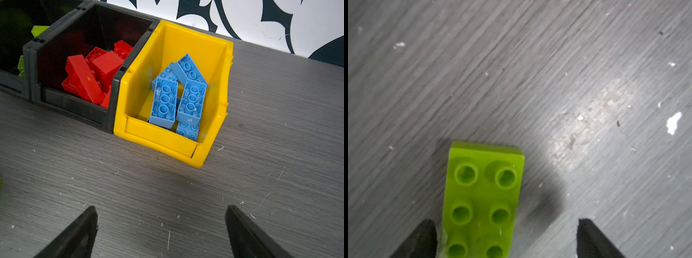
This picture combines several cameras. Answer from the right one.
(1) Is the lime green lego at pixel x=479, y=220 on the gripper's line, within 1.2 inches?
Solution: Yes.
